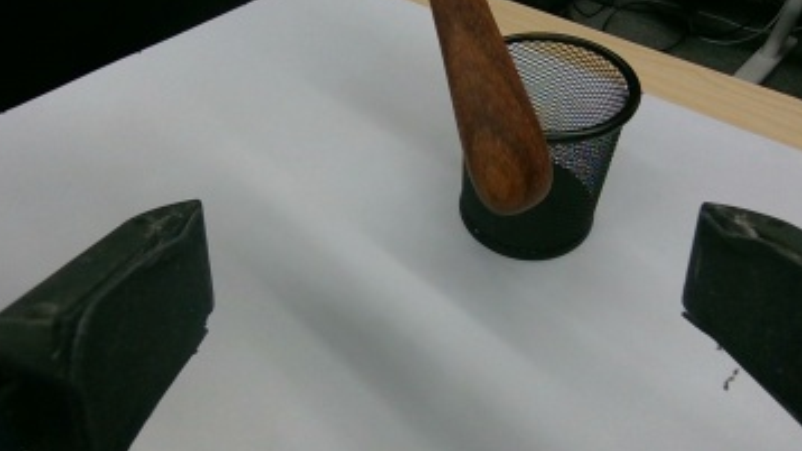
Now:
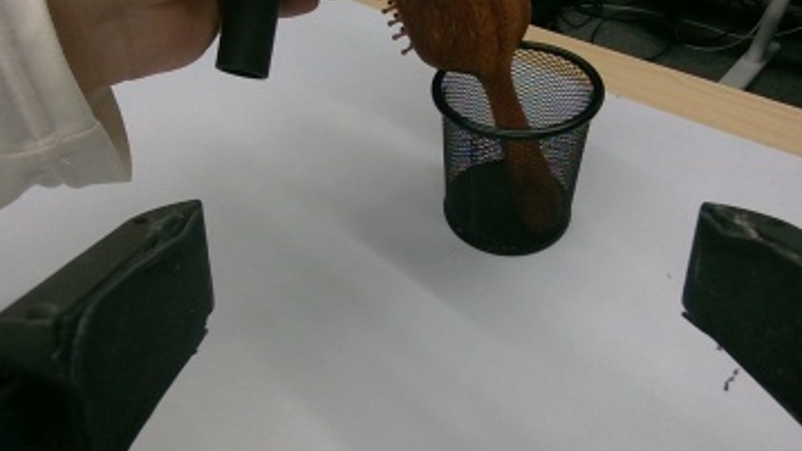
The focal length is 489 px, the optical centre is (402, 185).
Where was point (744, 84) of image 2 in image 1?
[759, 79]
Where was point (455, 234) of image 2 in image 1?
[473, 236]
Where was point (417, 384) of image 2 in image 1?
[431, 396]
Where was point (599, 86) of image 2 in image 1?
[635, 86]
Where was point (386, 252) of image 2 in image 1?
[398, 252]
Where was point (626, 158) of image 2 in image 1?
[650, 159]
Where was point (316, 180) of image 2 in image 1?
[326, 173]
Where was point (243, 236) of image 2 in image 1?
[249, 231]
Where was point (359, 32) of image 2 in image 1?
[375, 17]
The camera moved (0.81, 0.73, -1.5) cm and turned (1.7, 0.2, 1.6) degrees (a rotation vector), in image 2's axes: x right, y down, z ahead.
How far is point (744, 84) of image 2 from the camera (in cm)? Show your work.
Same point in image 1: (759, 79)
Lens distortion: small
Corrected for the turn = (759, 79) rotated by (-1.7, -0.2, -1.6) degrees = (751, 85)
Shift in x = 751 − 744 = 7 px, too small to triangulate
Depth by eye ≈ 133.1 cm
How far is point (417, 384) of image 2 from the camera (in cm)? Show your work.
Same point in image 1: (431, 396)
Lens distortion: small
Corrected for the turn = (431, 396) rotated by (-1.7, -0.2, -1.6) degrees = (436, 413)
Shift in y = 413 − 384 = 29 px
Pixels from centre = 413 − 185 = 228 px
Depth = (focal length × move down − pixels from centre × move ahead) ÷ shift = (489 × 0.73 − 228 × (-1.5)) ÷ 29 = (356.97 − (-342)) ÷ 29 = 698.97 ÷ 29 = 24.1 cm
